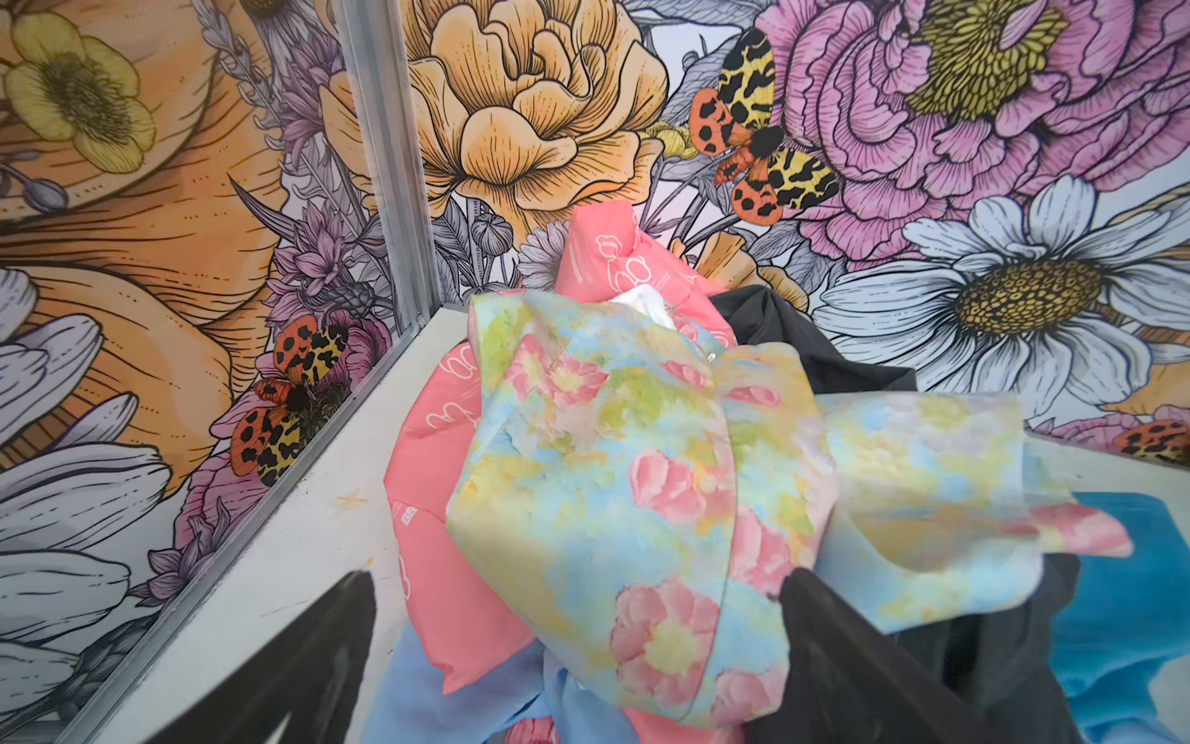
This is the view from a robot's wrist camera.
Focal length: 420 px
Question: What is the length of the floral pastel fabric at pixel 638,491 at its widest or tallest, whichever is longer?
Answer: 21.6 cm

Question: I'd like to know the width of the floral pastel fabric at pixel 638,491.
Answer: 15.2 cm

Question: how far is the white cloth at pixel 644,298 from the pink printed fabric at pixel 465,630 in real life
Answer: 23.8 cm

